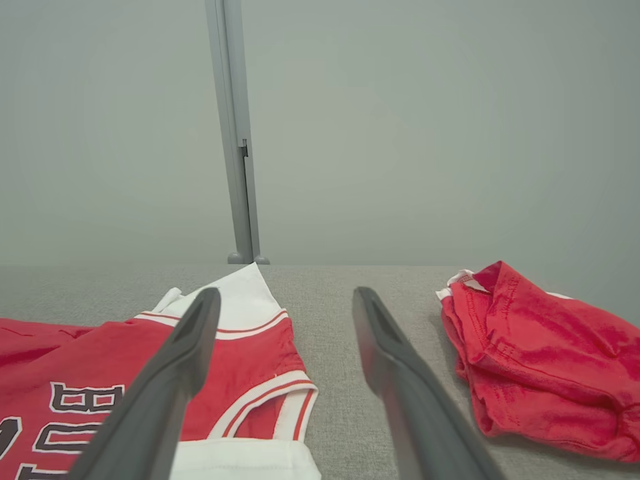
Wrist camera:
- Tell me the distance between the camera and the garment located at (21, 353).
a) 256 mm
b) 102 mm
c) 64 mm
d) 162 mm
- a
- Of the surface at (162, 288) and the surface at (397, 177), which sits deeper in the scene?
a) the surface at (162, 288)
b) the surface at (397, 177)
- b
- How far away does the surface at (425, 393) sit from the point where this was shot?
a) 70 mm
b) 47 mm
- a
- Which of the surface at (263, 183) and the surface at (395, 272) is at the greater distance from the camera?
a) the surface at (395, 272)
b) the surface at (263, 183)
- b
